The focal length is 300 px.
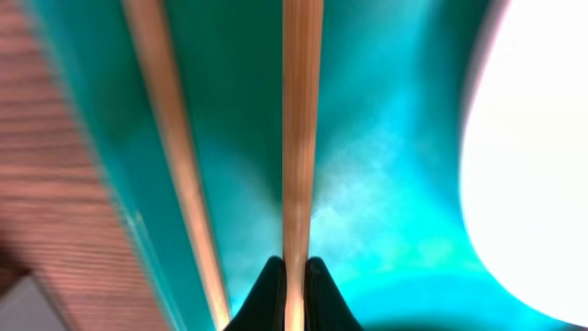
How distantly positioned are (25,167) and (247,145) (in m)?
0.081

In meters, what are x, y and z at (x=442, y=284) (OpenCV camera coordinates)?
(0.063, 0.050, 0.126)

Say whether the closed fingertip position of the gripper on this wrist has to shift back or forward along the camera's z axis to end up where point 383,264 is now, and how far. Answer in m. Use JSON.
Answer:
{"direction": "forward", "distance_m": 0.026}

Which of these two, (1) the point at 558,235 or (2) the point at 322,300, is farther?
(1) the point at 558,235

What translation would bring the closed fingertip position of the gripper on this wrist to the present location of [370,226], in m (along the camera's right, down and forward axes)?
(0.029, -0.011, 0.015)

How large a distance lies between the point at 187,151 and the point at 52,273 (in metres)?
0.103

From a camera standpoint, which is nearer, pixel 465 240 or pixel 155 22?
pixel 155 22

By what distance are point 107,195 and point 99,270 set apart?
0.048 metres

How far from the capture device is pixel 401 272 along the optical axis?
0.405ft

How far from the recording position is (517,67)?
7.4cm

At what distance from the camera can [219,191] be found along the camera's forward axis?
10.4 centimetres

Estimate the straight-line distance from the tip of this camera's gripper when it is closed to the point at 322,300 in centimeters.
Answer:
3.1

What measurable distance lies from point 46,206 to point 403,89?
135 millimetres

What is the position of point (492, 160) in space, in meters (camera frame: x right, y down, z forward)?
(0.051, -0.002, 0.076)

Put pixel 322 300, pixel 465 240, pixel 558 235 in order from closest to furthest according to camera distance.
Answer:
1. pixel 322 300
2. pixel 558 235
3. pixel 465 240

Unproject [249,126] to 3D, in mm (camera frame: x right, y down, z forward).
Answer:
(-14, -12, 91)

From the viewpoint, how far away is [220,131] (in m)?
0.092

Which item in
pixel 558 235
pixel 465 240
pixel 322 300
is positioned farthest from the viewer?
pixel 465 240

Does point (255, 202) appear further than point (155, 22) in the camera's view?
Yes

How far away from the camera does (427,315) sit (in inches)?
5.46

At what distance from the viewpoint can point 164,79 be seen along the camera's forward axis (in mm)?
82

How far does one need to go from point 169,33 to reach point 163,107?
20 mm

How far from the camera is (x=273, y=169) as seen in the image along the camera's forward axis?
99 millimetres

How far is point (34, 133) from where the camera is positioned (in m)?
0.097

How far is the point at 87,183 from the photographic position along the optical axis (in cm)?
10.7

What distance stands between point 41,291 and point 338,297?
0.146 m

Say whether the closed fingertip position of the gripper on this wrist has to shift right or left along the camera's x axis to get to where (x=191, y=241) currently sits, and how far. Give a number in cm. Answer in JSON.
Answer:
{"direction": "left", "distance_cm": 3.9}
